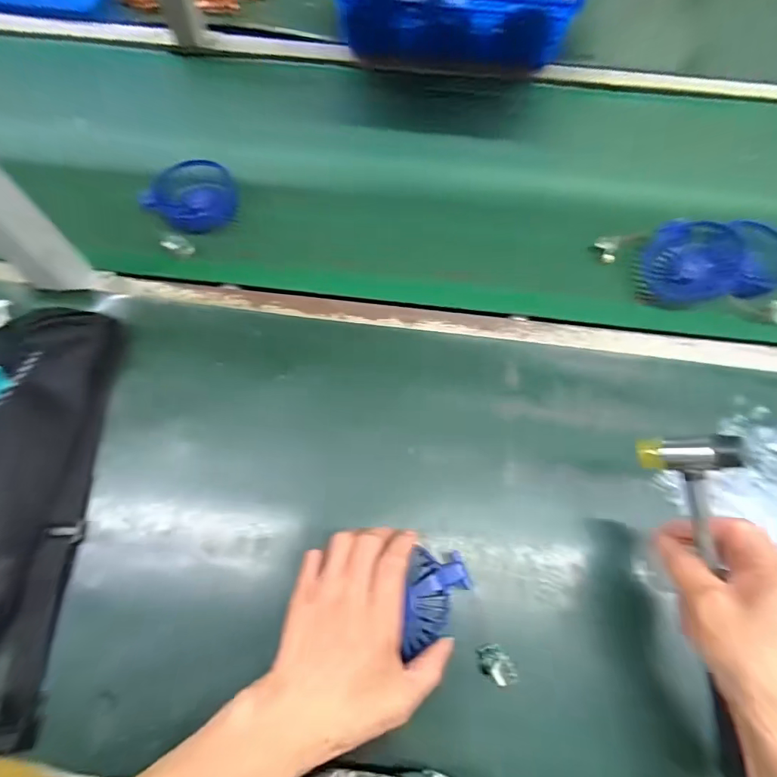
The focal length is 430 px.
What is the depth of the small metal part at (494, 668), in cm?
33.3
